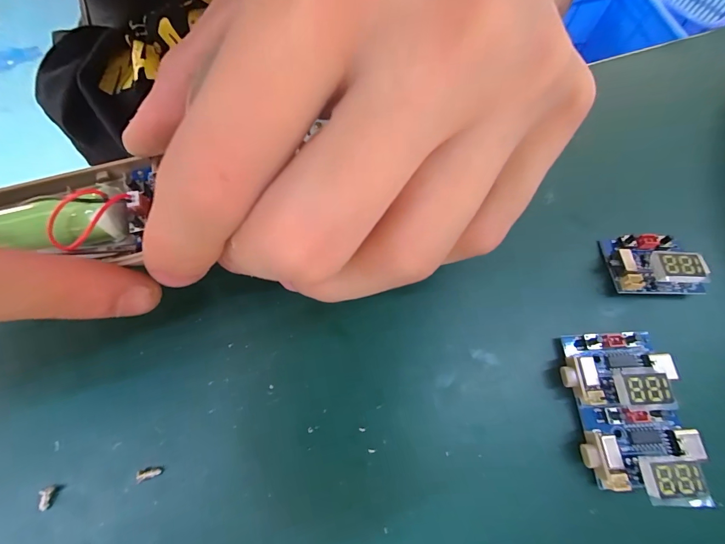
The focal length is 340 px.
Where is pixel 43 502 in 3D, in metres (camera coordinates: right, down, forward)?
(-0.092, 0.067, 0.099)

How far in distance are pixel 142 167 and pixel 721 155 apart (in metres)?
0.228

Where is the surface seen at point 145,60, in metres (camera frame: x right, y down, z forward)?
(-0.163, -0.159, 0.256)

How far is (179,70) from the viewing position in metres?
0.091

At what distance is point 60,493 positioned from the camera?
101 millimetres

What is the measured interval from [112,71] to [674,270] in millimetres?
379

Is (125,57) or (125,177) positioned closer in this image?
(125,177)

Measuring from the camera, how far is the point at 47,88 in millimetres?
270

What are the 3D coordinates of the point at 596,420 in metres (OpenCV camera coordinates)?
(0.072, 0.045, 0.104)

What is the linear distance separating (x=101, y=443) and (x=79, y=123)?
269 millimetres

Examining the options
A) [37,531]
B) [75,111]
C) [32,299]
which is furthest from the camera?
[75,111]

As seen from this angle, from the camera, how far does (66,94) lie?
0.264 meters

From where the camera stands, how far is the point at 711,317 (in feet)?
0.442

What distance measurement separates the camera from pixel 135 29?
271 mm

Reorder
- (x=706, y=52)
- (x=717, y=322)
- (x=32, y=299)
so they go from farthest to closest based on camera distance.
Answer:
(x=706, y=52), (x=717, y=322), (x=32, y=299)

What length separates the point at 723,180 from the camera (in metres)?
0.143

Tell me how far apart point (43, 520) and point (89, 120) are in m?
0.277

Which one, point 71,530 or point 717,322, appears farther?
point 717,322

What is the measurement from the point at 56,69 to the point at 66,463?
30.8 cm

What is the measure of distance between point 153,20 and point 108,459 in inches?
12.14

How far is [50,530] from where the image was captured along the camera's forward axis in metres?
0.098

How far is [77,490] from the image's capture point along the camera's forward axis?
101mm

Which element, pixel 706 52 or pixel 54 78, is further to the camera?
pixel 54 78
